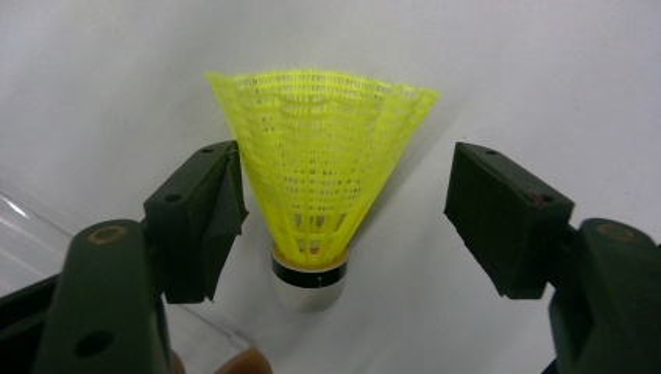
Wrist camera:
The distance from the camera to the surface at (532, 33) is 4.8in.
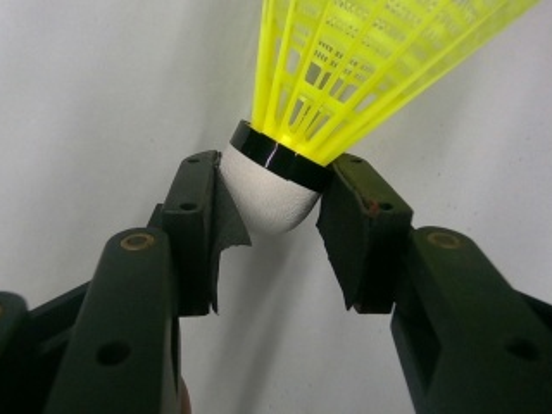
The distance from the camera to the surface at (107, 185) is 4.5in.
